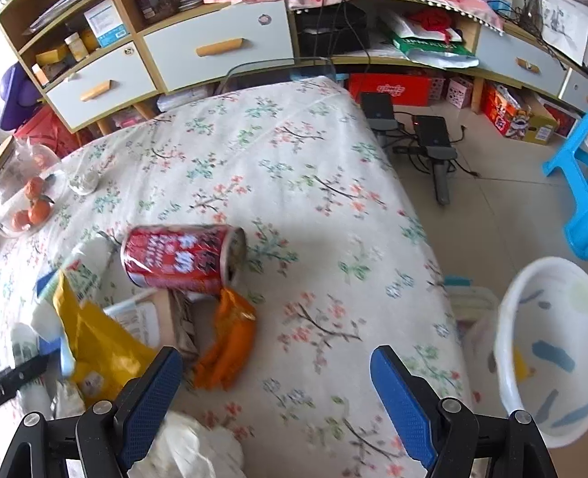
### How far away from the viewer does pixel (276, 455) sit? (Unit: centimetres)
13.8 centimetres

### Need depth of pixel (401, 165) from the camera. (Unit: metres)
0.687 metres

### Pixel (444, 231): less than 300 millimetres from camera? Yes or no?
no

